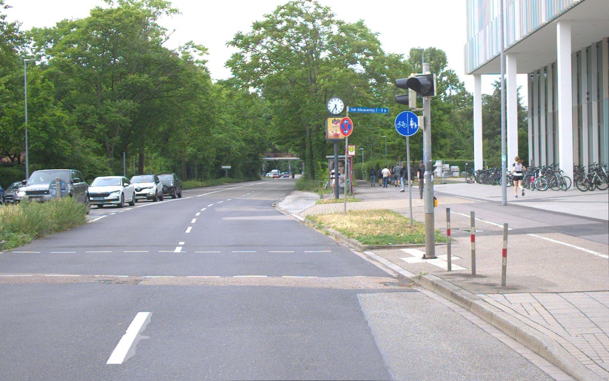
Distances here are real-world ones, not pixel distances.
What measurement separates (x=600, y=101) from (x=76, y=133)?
32.6 metres

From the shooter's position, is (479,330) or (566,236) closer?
(479,330)

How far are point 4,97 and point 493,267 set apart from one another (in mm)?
58949

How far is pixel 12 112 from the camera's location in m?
72.1

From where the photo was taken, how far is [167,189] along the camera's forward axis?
6157cm

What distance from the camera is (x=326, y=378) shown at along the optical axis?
8.17m

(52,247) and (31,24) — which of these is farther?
(31,24)

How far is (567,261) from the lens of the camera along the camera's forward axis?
668 inches

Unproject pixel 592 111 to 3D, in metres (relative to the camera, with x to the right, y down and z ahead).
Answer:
(16.93, -4.32, 63.46)

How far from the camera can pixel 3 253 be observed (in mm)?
20767

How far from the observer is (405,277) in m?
16.3

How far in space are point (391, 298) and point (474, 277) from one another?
65.4 inches

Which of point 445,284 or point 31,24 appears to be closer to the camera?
point 445,284

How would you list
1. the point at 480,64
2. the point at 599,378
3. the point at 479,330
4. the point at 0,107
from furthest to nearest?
the point at 480,64, the point at 0,107, the point at 479,330, the point at 599,378

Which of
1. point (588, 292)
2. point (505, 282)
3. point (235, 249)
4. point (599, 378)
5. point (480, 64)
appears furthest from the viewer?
point (480, 64)

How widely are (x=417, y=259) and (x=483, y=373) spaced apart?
410 inches

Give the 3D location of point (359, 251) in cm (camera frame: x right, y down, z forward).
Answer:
(112, 126, 2137)

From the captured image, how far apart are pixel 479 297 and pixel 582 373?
434cm

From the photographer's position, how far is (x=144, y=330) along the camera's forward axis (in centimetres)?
1067

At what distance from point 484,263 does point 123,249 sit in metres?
7.90

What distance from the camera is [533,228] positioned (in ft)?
81.0

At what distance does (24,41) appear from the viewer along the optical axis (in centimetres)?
7809

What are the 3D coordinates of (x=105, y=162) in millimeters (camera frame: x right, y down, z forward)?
(-13978, -1738, 77070)
